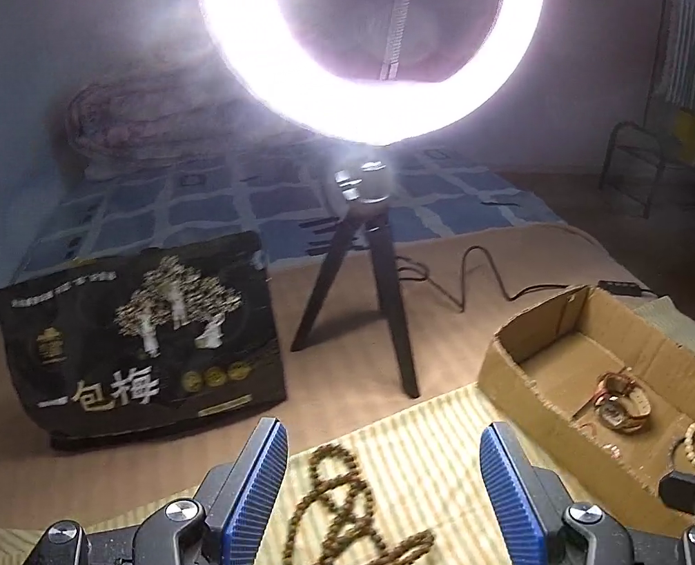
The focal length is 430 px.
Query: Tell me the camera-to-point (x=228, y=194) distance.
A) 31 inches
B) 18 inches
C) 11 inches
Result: A)
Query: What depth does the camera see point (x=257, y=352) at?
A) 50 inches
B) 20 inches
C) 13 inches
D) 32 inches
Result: C)
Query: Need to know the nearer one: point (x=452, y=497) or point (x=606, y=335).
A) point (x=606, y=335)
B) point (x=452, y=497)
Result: B)
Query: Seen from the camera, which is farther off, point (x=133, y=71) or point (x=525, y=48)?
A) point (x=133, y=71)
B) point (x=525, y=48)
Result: A)
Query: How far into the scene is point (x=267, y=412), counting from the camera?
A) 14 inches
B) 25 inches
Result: A)
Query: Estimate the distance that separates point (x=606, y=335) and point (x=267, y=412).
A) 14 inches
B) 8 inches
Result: A)
